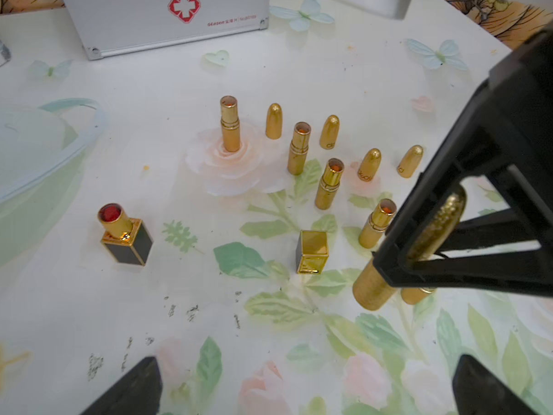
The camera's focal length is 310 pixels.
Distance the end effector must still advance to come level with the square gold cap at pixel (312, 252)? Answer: 5.9 inches
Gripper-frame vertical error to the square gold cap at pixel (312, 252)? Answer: 2.6 inches down
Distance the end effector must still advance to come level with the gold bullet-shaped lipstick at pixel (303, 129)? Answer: 9.5 inches
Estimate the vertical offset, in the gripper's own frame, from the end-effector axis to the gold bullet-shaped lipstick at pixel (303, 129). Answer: 0.4 inches up
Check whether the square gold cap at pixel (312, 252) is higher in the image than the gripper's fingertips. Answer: yes
